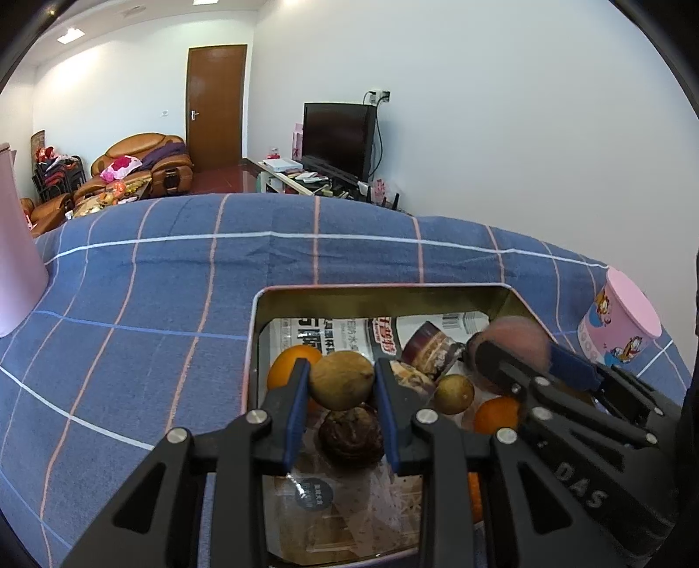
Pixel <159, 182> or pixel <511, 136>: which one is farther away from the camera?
Pixel <159, 182>
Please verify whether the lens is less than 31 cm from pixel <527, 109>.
No
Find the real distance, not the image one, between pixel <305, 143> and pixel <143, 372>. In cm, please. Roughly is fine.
201 cm
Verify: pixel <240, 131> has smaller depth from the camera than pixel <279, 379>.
No
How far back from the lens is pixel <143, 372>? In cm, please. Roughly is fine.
15 cm
